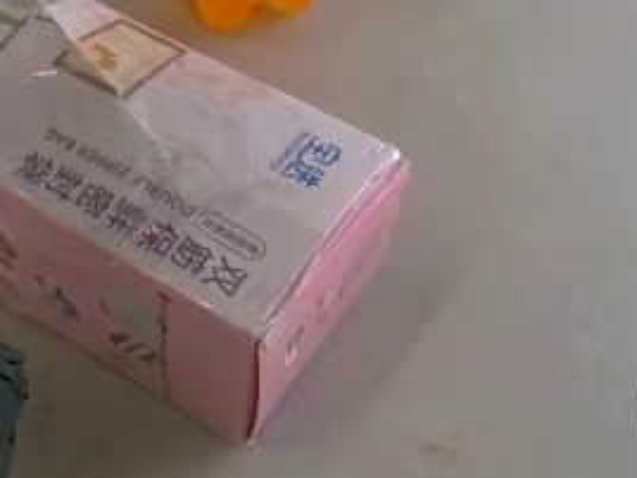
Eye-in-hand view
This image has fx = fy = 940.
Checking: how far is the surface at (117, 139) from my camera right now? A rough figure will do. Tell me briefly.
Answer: Roughly 8 inches.
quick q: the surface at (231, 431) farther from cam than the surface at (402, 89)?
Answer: no
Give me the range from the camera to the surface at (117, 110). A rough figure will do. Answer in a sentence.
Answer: I'd estimate 8 inches.
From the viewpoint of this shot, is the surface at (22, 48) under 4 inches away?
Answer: no
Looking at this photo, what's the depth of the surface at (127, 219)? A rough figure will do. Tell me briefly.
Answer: Depth: 7 inches.
